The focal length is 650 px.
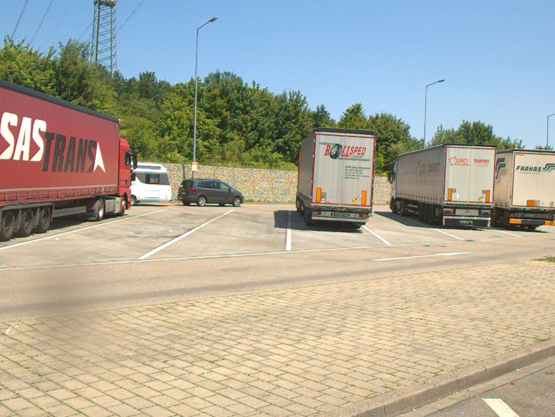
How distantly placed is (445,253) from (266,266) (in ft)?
21.2

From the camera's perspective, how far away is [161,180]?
40.2m

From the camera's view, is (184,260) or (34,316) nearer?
(34,316)

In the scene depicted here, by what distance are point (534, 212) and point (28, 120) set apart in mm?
24668

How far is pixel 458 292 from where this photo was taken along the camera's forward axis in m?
9.78

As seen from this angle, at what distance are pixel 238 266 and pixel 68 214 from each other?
1062cm

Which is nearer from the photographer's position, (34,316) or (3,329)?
(3,329)

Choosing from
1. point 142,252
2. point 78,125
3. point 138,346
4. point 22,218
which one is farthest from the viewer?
point 78,125

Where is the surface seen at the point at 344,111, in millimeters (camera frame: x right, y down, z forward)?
(7303, -10056, 70565)

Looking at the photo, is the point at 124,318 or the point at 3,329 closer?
the point at 3,329

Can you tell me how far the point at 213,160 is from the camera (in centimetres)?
5217

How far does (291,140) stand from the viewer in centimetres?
5925

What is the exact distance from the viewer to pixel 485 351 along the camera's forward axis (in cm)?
629

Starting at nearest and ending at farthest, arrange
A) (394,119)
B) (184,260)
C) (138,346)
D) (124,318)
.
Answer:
1. (138,346)
2. (124,318)
3. (184,260)
4. (394,119)

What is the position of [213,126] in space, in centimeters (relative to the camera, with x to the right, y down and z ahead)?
(-518, -641, 5361)

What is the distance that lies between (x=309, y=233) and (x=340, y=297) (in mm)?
16503

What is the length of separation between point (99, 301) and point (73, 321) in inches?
83.1

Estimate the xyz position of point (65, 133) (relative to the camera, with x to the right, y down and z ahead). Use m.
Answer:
(-6.95, -2.35, 21.71)

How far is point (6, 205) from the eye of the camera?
1754 cm

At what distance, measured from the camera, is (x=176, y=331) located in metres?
6.76

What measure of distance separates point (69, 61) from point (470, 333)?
139 feet

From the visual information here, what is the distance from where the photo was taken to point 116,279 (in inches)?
456

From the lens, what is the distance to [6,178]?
17479 mm
